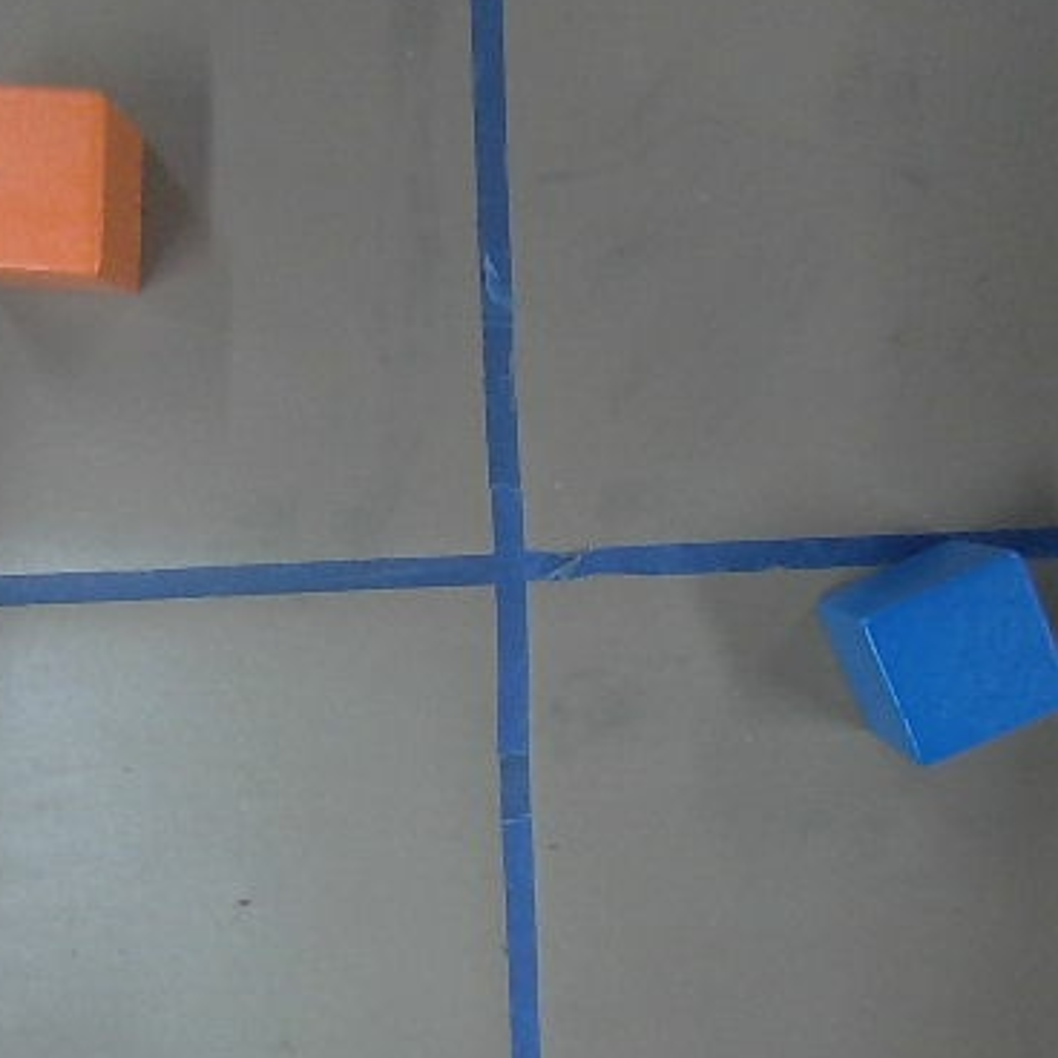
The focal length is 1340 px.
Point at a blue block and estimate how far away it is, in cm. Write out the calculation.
Pixel: (944, 642)
Endpoints: (855, 690), (1040, 609)
Span in pixels = sqrt((1040 - 855)^2 + (690 - 609)^2) = 202 px
Actual span ≈ 5.7 cm
Distance from the camera = focal length * actual span / span in pixels = 1340 * 5.7 / 202 = 37.8 cm
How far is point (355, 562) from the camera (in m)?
0.435
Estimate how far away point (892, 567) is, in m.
0.425
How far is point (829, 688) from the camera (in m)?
0.439
